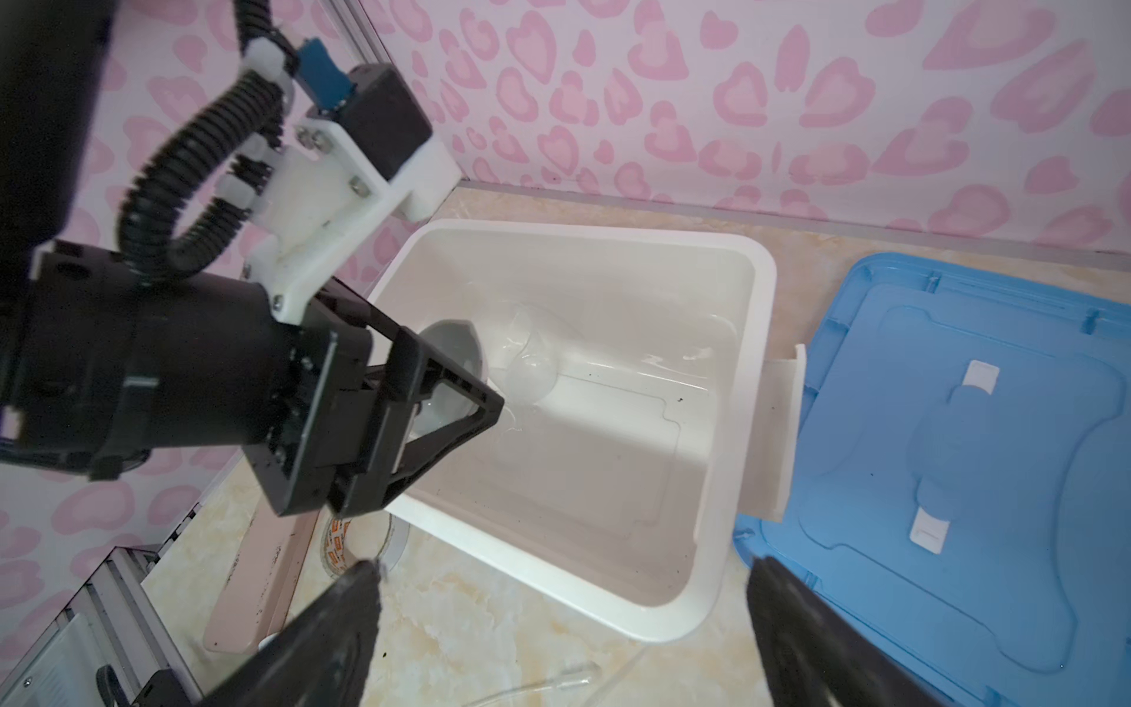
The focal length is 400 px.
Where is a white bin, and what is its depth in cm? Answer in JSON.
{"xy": [587, 496], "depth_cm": 38.5}
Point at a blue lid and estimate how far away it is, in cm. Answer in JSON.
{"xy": [1003, 455], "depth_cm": 30.4}
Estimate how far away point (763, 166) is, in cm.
47.5
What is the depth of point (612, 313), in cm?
38.0
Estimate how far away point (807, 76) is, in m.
0.388
